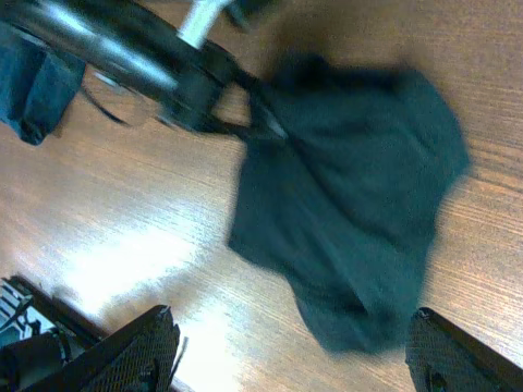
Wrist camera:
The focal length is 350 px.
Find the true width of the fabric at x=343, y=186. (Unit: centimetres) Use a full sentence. The estimated width of the fabric at x=343, y=186 is 18.8 centimeters.
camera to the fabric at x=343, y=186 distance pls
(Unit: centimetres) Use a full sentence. The estimated depth of the fabric at x=343, y=186 from the camera is 30.7 centimeters.
